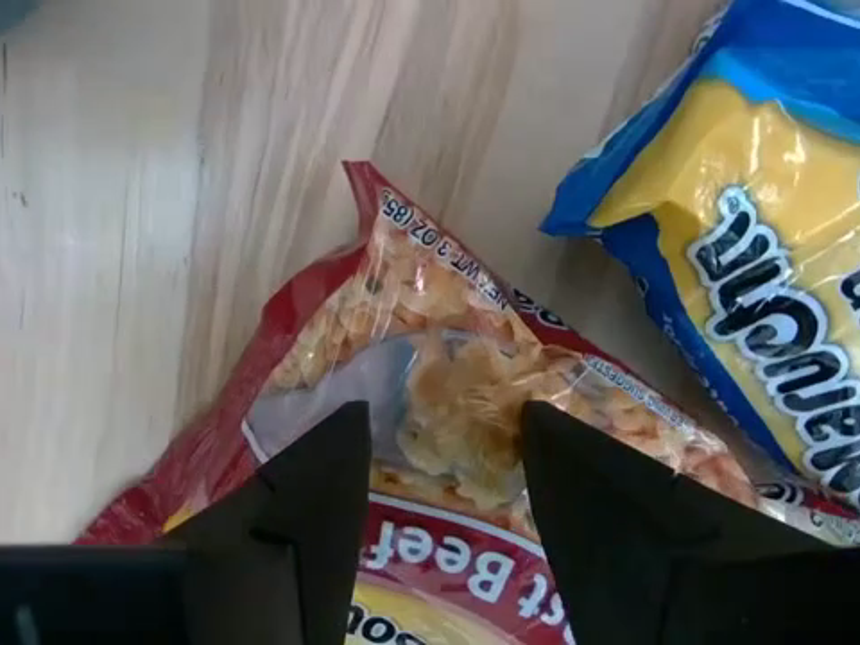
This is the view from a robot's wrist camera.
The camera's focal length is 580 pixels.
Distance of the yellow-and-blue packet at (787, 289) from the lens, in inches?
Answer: Close to 4.3 in.
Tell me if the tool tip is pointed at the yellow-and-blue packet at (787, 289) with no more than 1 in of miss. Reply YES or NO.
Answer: NO
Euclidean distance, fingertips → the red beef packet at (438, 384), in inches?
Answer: 0.4 in from the fingertips.
